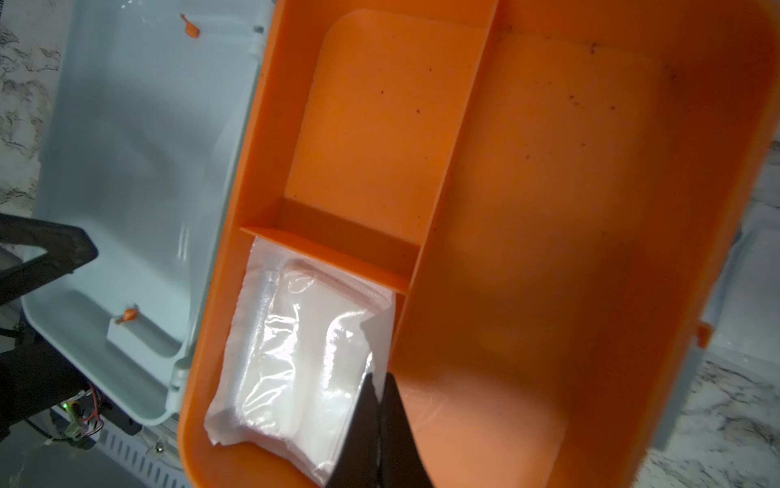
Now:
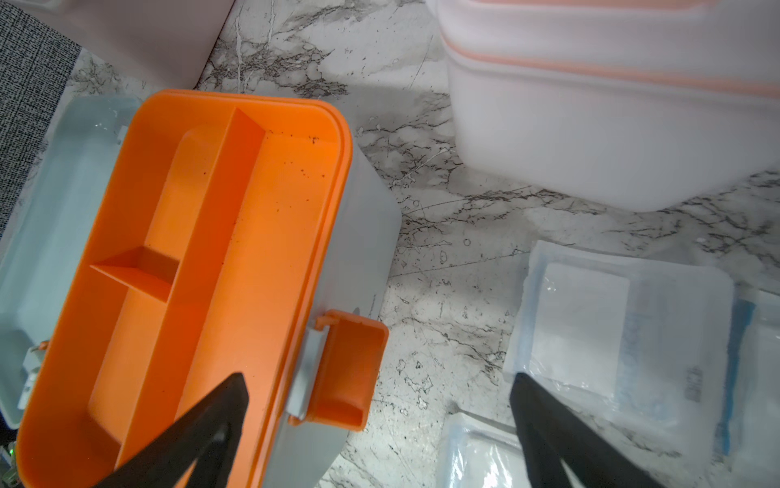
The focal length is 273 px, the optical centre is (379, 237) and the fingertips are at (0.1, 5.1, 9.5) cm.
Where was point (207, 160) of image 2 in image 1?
[384, 71]
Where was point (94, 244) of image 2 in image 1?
[240, 197]
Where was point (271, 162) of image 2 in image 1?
[512, 82]
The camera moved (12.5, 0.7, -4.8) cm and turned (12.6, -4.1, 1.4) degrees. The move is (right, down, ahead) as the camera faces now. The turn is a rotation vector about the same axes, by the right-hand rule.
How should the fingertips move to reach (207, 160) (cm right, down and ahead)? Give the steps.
In image 1: (384, 71)
Lens distortion: small
Corrected for the turn = (384, 71) rotated by (-12.6, 4.1, -1.4) degrees = (399, 144)
Shift in x = 399 - 207 = 192 px
Pixels from centre = 399 - 379 = 20 px
Depth = (focal length × move right - pixels from centre × move ahead) / shift = (273 × 12.5 - 20 × (-4.8)) / 192 = (3412.5 - (-96)) / 192 = 3508.5 / 192 = 18.3 cm
Right of the camera ≈ -11.5 cm
Down from the camera ≈ -4.8 cm
From the fingertips = (right, down, depth) - fingertips = (-11.5, -4.8, 18.3) - (0.1, 5.1, 9.5) = (-11.6, -9.9, 8.8) cm
Between the fingers? no
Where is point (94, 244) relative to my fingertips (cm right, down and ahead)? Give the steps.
In image 1: (240, 197)
Lens distortion: small
Corrected for the turn = (240, 197) rotated by (-12.6, 4.1, -1.4) degrees = (264, 261)
Shift in x = 264 - 94 = 170 px
Pixels from centre = 264 - 379 = -115 px
Depth = (focal length × move right - pixels from centre × move ahead) / shift = (273 × 12.5 - (-115) × (-4.8)) / 170 = (3412.5 - 552) / 170 = 2860.5 / 170 = 16.8 cm
Right of the camera = (x - centre x) × depth / focal length = (94 - 379) × 16.8 / 273 = -17.5 cm
Down from the camera = (y - centre y) × depth / focal length = (244 - 237) × 16.8 / 273 = 0.4 cm
From the fingertips = (right, down, depth) - fingertips = (-17.5, 0.4, 16.8) - (0.1, 5.1, 9.5) = (-17.6, -4.7, 7.3) cm
Between the fingers? no
